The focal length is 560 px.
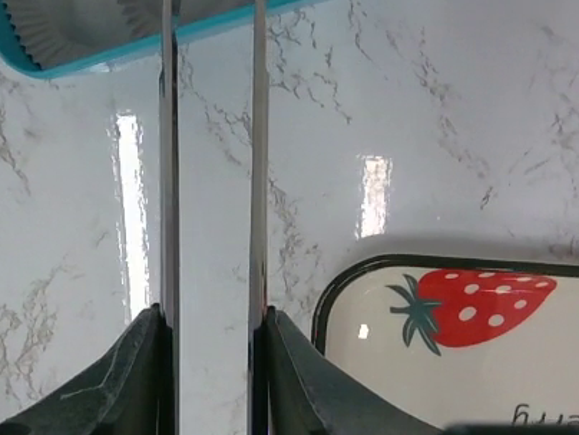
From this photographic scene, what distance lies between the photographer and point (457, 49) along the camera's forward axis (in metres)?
0.29

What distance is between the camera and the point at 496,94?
0.987 feet

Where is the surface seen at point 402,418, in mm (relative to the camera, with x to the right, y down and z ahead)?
(16, 28, 80)

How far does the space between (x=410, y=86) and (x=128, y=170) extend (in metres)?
0.16

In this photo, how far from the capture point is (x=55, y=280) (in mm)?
337

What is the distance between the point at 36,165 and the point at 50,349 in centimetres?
12.3

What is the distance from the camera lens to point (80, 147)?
31.3 cm

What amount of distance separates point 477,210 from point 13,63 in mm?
247

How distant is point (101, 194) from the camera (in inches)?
12.62

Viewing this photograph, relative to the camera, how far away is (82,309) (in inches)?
13.47

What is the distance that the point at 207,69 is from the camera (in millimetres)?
300

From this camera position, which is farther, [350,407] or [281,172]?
[281,172]

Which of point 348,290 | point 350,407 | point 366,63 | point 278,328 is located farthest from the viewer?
point 348,290

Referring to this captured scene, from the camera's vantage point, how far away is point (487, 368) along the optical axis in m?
0.34

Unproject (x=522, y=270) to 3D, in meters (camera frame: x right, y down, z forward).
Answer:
(0.121, 0.028, 0.309)

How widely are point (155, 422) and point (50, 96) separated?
0.25m

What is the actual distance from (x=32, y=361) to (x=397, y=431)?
13.56 inches

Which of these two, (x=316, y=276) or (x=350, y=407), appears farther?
(x=316, y=276)

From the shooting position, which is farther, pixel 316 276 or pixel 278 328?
pixel 316 276

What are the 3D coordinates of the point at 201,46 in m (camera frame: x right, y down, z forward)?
(-0.047, -0.090, 0.297)

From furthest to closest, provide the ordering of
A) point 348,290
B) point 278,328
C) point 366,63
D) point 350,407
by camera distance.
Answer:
point 348,290
point 366,63
point 278,328
point 350,407

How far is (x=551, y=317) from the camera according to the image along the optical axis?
330mm

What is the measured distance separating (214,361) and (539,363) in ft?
0.63
